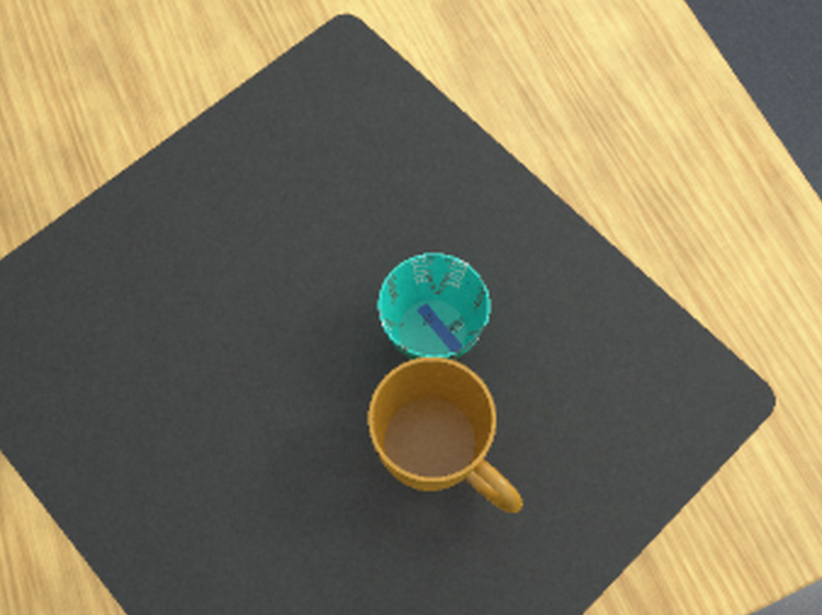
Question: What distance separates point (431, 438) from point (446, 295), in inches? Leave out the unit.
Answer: 4.1

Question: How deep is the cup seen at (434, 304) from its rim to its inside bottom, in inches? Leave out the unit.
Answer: 2.0

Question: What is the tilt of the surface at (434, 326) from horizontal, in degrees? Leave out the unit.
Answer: 0

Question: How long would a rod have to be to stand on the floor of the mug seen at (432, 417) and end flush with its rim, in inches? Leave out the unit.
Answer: 2.7

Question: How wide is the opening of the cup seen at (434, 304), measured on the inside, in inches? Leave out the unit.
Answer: 2.8

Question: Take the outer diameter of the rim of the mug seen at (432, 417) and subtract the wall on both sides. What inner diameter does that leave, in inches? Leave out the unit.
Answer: 2.9

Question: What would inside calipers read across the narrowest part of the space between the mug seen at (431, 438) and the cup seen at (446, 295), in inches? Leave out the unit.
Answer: 0.2

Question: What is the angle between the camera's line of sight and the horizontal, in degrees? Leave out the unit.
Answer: 69

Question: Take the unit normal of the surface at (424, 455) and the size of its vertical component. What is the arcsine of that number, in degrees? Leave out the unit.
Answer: 90

